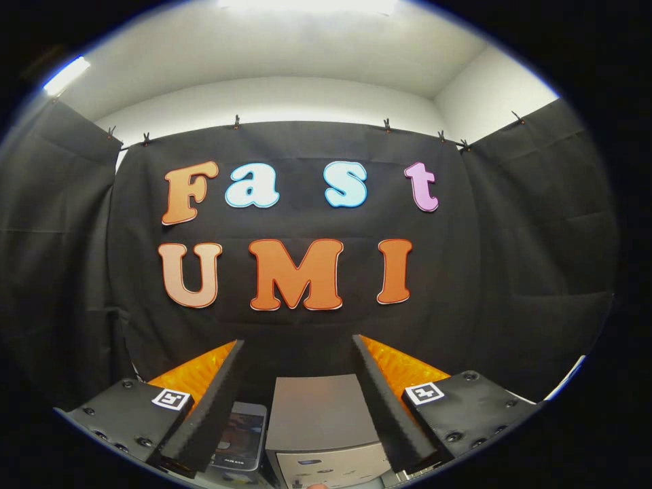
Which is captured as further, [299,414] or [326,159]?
[326,159]

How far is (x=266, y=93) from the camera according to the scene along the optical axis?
3.968 feet

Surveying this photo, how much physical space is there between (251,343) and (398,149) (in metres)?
1.384

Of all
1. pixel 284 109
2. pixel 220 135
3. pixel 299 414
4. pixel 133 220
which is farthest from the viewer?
pixel 284 109

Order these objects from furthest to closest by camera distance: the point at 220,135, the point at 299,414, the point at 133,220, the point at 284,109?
the point at 284,109, the point at 220,135, the point at 133,220, the point at 299,414

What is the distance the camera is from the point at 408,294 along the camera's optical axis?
3.174ft

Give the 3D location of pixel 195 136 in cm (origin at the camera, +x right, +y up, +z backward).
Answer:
(-74.4, 75.8, -100.5)

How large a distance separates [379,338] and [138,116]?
248.4cm

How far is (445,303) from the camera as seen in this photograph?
38.88 inches

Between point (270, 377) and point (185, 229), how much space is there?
0.885 meters

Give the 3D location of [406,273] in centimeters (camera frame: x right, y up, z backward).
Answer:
(37.7, -14.9, -98.3)

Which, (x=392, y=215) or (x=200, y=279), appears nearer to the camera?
(x=200, y=279)

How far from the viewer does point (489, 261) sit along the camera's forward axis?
3.351 feet

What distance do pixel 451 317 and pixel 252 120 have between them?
1.738 meters

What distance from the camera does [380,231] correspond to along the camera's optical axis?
39.38 inches

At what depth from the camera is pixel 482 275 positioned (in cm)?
105.2

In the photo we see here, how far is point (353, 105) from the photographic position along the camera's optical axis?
1.290 meters

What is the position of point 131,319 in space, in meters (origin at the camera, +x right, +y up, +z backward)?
(-0.939, -0.419, -0.715)

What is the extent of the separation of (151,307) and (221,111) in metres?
1.462

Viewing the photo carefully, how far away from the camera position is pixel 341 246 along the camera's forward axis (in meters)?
0.956

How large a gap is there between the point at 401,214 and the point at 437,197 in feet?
0.963

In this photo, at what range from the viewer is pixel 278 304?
87.5cm
